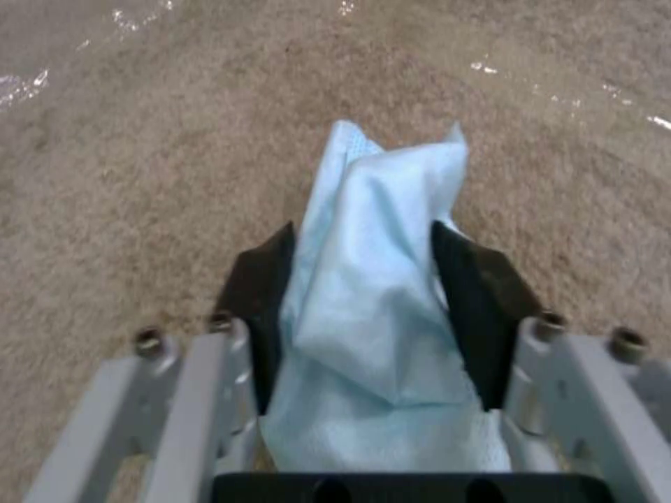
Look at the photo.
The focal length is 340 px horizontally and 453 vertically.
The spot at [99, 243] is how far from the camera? 15.3 cm
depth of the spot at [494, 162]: 15.5 cm
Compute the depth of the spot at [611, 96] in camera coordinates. 16.9 cm
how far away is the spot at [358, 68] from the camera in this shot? 19.7 cm
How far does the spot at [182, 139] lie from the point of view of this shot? 18.2 cm
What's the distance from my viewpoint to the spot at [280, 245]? 10.6 cm
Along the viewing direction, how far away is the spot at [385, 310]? 10.6 cm
